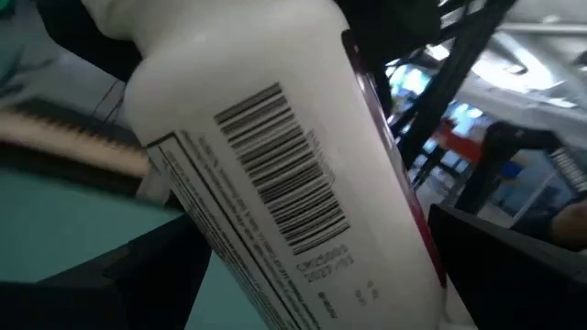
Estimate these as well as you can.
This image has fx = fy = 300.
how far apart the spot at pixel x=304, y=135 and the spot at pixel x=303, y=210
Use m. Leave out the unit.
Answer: 0.017
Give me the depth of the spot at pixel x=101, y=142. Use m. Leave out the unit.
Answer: 0.566
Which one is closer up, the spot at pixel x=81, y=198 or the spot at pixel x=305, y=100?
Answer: spot at pixel x=305, y=100
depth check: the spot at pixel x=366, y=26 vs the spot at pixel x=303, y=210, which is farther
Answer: spot at pixel x=366, y=26
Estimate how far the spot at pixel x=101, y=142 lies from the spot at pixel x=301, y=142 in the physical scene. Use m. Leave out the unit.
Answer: 0.629
